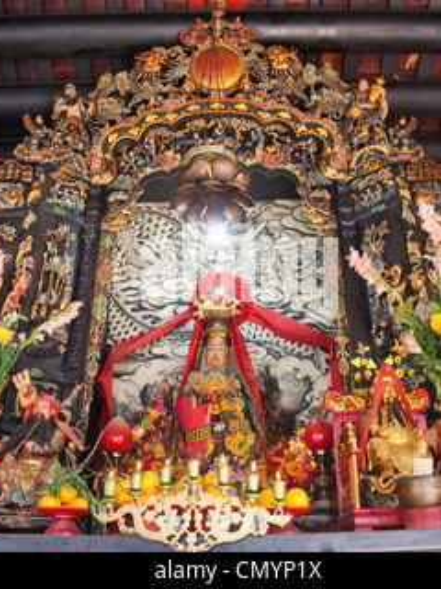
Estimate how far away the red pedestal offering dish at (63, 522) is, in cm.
247.9
